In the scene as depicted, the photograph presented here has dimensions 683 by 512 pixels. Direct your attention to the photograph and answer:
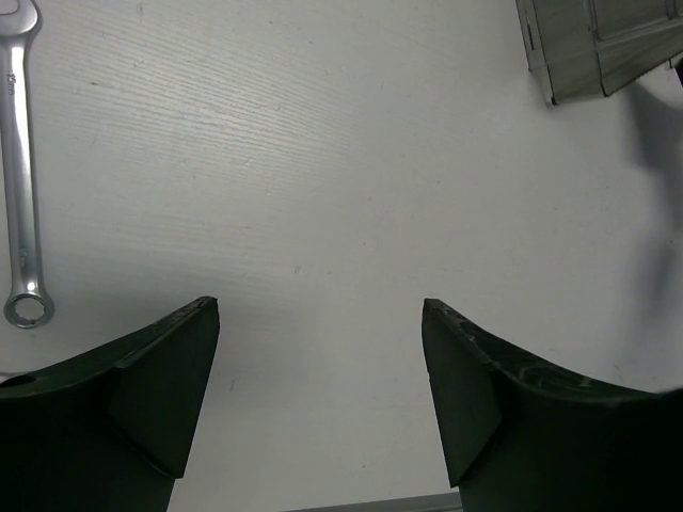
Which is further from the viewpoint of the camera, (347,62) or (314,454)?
(314,454)

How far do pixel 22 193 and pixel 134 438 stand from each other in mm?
215

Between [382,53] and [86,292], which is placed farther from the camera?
[382,53]

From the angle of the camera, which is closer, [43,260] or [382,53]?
[43,260]

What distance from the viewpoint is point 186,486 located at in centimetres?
30.7

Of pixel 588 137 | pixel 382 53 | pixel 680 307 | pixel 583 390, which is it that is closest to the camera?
pixel 583 390

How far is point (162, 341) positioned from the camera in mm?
103

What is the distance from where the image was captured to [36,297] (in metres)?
0.25

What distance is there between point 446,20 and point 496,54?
56 mm

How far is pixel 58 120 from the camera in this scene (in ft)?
0.79

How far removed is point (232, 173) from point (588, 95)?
0.31 meters

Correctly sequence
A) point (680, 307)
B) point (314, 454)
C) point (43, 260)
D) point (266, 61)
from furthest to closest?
point (680, 307), point (314, 454), point (266, 61), point (43, 260)

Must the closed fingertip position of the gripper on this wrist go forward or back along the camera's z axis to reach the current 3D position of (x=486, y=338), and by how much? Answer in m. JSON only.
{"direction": "back", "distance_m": 0.046}

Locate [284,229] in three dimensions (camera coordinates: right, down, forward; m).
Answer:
(-0.035, -0.022, 0.304)

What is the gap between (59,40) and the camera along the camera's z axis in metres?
0.23

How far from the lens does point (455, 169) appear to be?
353mm

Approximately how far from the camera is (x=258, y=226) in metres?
0.30

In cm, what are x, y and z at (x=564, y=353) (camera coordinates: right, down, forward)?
(24.8, 10.1, 44.7)

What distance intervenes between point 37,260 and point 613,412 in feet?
0.94

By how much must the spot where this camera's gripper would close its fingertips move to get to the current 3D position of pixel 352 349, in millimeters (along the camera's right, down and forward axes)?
(21, 56, 193)

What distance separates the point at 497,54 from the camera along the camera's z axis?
35.0 centimetres

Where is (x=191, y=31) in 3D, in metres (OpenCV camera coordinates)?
(-0.089, -0.143, 0.259)

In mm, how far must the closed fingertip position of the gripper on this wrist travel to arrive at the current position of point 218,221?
160

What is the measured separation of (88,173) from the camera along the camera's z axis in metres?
0.25

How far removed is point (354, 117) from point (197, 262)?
0.15 meters

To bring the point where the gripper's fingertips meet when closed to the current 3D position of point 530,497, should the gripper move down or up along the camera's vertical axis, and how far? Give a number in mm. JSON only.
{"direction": "down", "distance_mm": 24}

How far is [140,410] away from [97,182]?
207 millimetres
